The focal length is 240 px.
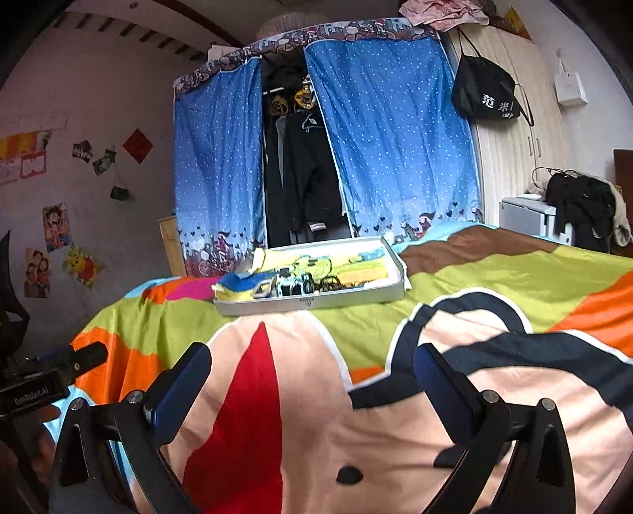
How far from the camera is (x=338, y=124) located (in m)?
0.940

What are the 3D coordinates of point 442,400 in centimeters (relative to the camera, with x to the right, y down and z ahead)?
(5.0, 4.8, 7.4)

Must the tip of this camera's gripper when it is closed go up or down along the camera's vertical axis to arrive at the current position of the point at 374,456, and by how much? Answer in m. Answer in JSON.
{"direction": "down", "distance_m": 0.165}

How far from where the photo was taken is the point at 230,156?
1.103m

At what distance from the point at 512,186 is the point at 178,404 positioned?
54.80 inches

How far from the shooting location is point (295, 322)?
40.7 cm

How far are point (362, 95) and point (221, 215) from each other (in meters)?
0.957

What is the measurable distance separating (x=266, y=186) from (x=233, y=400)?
104.2cm

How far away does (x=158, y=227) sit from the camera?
7.317ft

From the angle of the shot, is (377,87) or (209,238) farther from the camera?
(209,238)

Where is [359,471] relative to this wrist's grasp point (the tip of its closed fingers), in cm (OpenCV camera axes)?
(4.6, 16.4, 5.4)

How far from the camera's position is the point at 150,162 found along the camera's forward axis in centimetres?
202.3

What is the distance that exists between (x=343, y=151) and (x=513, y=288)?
0.897 meters

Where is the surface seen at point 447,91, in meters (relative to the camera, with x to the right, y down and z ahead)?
(0.621, -0.846, 0.749)

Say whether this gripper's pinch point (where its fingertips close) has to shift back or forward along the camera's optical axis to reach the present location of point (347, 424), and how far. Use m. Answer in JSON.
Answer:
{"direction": "forward", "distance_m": 0.137}

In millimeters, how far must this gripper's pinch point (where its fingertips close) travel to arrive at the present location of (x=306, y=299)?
274

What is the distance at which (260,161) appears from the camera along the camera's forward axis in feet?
3.555

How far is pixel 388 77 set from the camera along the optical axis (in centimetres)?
81.1

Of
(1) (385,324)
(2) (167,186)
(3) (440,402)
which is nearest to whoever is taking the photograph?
(3) (440,402)

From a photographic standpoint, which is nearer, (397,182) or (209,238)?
(397,182)

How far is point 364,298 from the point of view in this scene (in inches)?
15.59

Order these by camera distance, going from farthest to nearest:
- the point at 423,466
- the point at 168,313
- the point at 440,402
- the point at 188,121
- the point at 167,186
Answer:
the point at 167,186 > the point at 188,121 > the point at 168,313 > the point at 423,466 > the point at 440,402

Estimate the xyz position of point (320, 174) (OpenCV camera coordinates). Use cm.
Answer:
(3.9, -49.5, 112.4)

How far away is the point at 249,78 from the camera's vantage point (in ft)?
3.024

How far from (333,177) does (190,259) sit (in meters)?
0.951

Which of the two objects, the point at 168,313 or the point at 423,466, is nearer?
the point at 423,466

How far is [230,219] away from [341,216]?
599 millimetres
